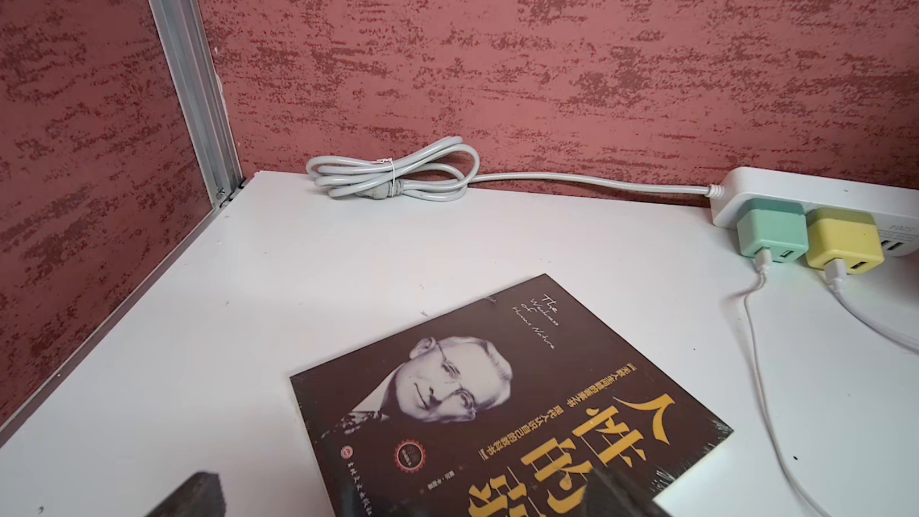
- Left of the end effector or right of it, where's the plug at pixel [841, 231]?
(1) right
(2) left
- (1) right
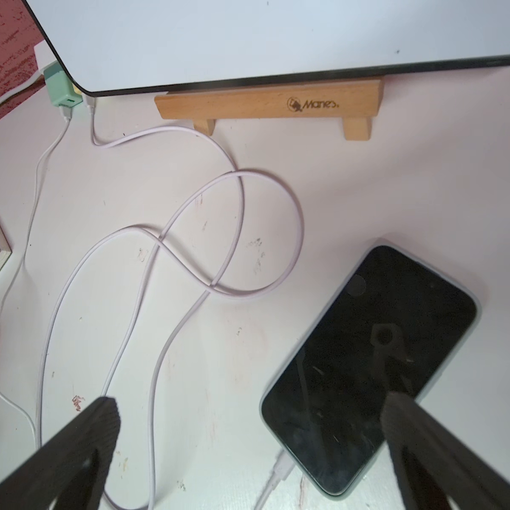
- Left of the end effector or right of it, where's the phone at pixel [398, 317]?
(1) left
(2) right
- (2) right
